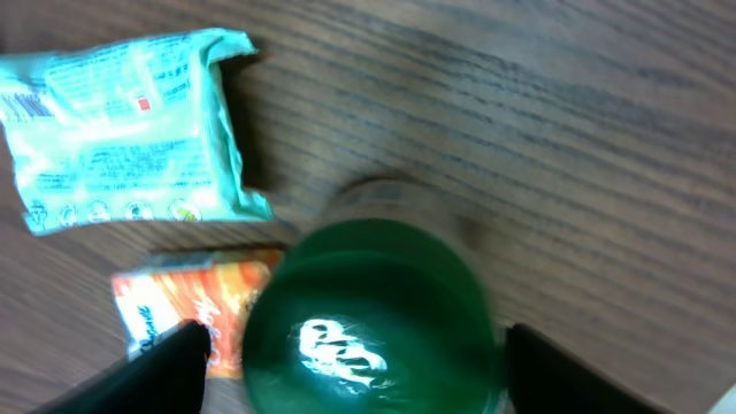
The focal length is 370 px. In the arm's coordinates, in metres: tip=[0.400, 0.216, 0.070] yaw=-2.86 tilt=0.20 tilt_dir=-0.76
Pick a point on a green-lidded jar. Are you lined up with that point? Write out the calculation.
Green-lidded jar: at (372, 338)
Going straight down, the gripper lands at: (363, 342)
Offset right in the image ≈ 0.003 m
Offset up in the image ≈ 0.011 m
Image right, in the arm's axes = (cos(yaw), sin(yaw)) = (cos(-2.86), sin(-2.86)) = (-0.961, -0.278)
Image up, in the arm's axes = (-sin(yaw), cos(yaw)) = (0.278, -0.961)
Move = offset right × image right + offset up × image up = 0.003 × (-0.961, -0.278) + 0.011 × (0.278, -0.961) = (0.000, -0.011) m
Goal = tip + move = (0.400, 0.216) + (0.000, -0.011) = (0.400, 0.205) m
Distance to move = √(0.000² + (-0.011)²) = 0.011 m
Lined up (within 0.02 m)? 0.011 < 0.02, so yes
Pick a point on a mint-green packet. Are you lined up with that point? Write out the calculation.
Mint-green packet: at (116, 119)
Going straight down, the gripper lands at: (363, 342)
Offset right in the image ≈ -0.106 m
Offset up in the image ≈ 0.054 m
Image right, in the arm's axes = (cos(yaw), sin(yaw)) = (cos(-2.86), sin(-2.86)) = (-0.961, -0.278)
Image up, in the arm's axes = (-sin(yaw), cos(yaw)) = (0.278, -0.961)
Move = offset right × image right + offset up × image up = -0.106 × (-0.961, -0.278) + 0.054 × (0.278, -0.961) = (0.117, -0.022) m
Goal = tip + move = (0.400, 0.216) + (0.117, -0.022) = (0.517, 0.194) m
Distance to move = √(0.117² + (-0.022)²) = 0.119 m
Lined up (within 0.02 m)? 0.119 ≥ 0.02, so no
